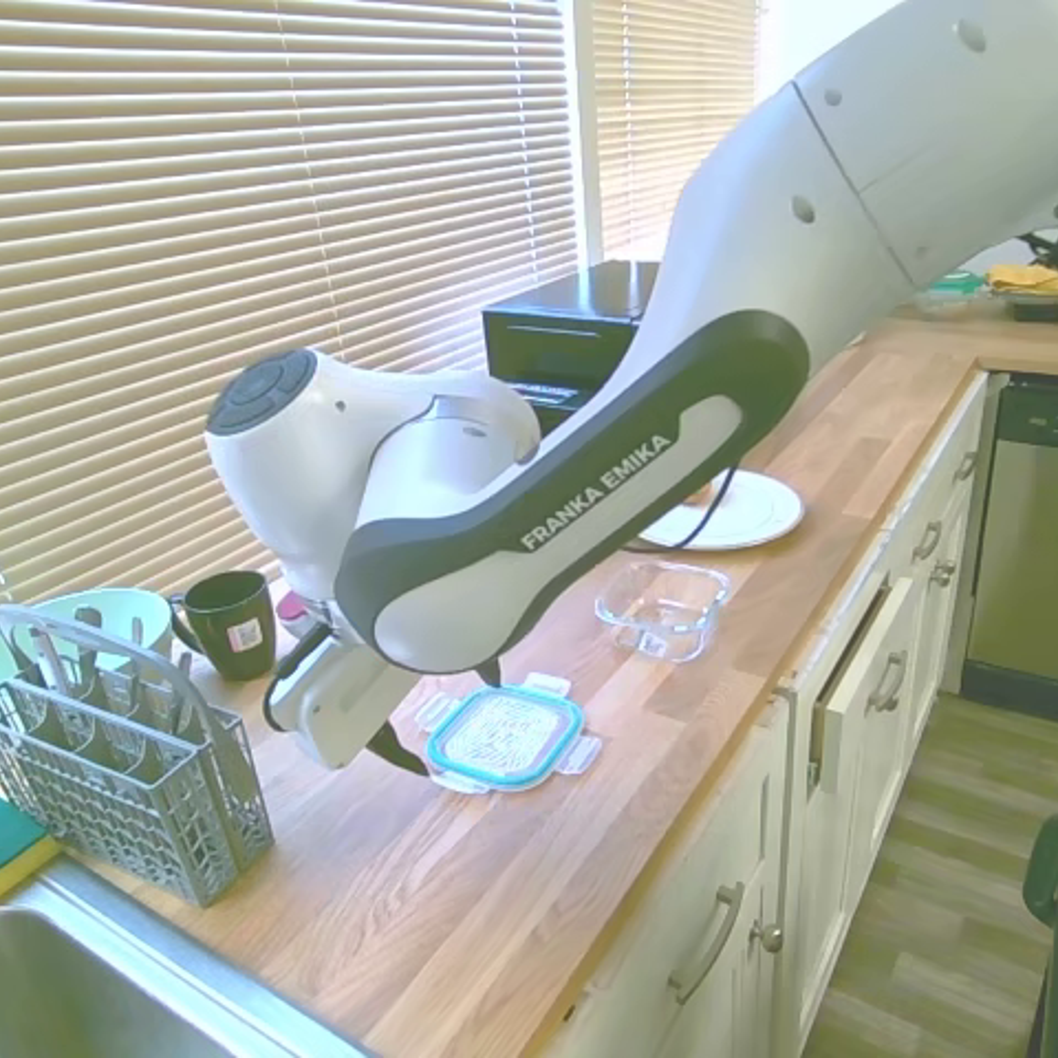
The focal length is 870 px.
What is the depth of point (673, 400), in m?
0.359
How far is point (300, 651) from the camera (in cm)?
54.8
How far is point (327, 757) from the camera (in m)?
0.574
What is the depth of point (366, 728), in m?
0.598
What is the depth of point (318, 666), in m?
0.557
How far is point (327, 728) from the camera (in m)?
0.565
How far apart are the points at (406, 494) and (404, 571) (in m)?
0.047
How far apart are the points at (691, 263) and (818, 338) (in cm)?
6.4
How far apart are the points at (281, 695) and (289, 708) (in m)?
0.013
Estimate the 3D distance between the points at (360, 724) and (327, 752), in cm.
2.9
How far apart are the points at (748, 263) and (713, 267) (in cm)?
1.5
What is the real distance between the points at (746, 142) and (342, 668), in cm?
39.2
